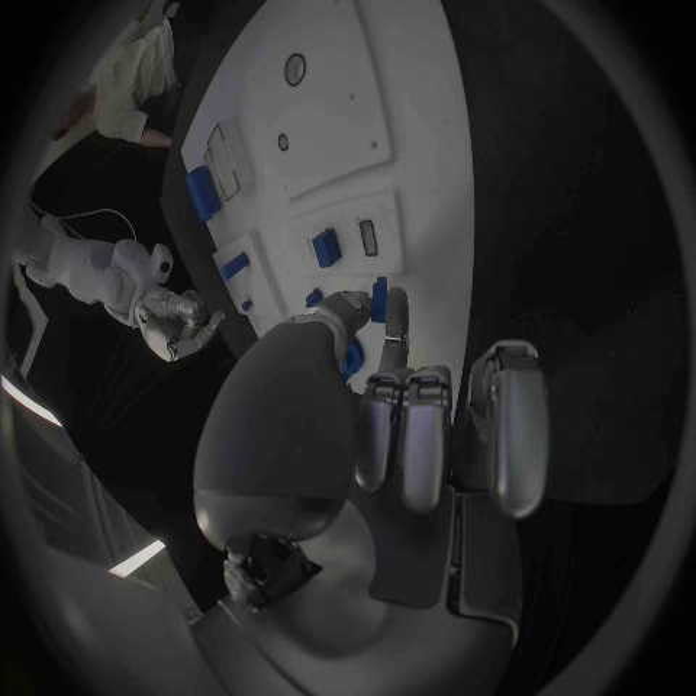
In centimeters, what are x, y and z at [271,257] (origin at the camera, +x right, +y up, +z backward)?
(-9.8, 9.0, -22.2)

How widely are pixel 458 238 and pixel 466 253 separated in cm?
1.0

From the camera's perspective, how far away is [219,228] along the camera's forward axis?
0.247 metres

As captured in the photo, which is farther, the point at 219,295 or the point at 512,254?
the point at 219,295

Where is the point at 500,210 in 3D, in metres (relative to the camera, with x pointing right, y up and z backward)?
(0.096, 0.071, -0.092)

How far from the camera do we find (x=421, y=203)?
0.118 meters

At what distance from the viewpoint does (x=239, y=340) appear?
0.477 metres

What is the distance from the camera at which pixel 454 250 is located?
0.123m

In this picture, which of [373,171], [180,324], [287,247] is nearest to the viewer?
[373,171]

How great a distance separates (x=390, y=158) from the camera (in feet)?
0.339

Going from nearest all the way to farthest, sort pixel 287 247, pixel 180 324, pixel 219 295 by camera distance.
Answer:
pixel 287 247, pixel 180 324, pixel 219 295

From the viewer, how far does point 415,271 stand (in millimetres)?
149

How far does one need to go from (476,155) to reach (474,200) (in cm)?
2.4

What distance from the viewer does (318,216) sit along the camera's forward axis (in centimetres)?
15.4

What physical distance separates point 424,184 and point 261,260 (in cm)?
19.6

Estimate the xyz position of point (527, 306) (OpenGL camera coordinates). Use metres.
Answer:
(0.134, 0.026, -0.113)

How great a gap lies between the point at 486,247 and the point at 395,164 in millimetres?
77

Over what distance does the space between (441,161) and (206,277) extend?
507 mm

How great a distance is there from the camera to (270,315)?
0.279 meters

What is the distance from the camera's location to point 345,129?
102mm

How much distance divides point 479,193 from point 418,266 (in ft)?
0.210

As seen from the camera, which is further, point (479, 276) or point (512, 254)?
point (479, 276)

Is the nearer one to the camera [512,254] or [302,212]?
[512,254]
